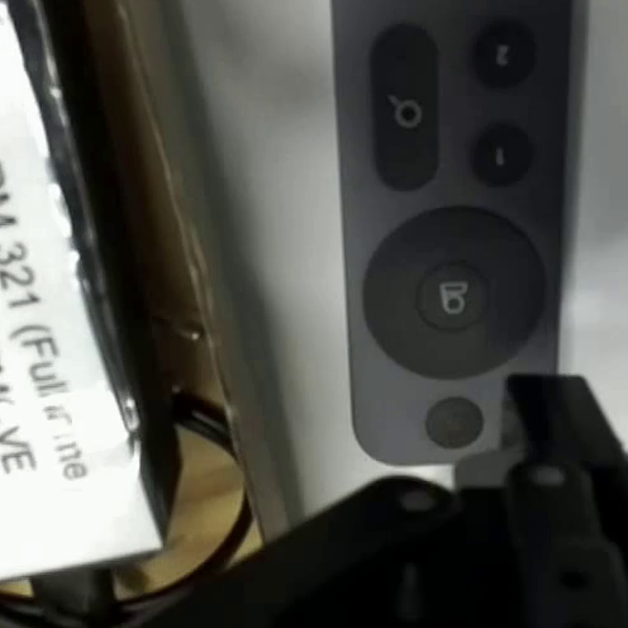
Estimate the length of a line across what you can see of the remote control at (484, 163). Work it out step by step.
Real size ~ 4.8 cm
Endpoints: (341, 171), (574, 159)
Size in pixels = sqrt((574 - 341)**2 + (171 - 159)**2) = 233 px
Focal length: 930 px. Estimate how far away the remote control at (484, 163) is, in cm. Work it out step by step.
Depth = focal length * real size / size in pixels = 930 * 4.8 / 233 = 19.2 cm
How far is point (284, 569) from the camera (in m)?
0.105
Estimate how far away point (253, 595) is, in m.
0.101
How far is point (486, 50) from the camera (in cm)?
17.9
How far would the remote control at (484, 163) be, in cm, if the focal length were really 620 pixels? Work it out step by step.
Depth = focal length * real size / size in pixels = 620 * 4.8 / 233 = 12.8 cm
